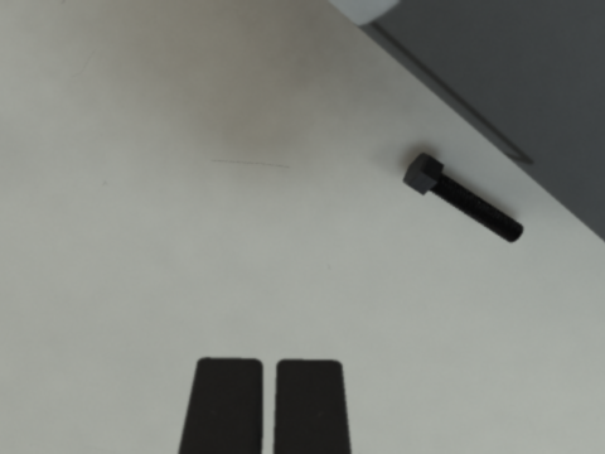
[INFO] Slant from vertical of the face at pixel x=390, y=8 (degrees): 50 degrees
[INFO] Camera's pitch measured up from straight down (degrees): 42 degrees
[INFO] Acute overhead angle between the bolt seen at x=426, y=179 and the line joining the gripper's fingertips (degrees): 29 degrees
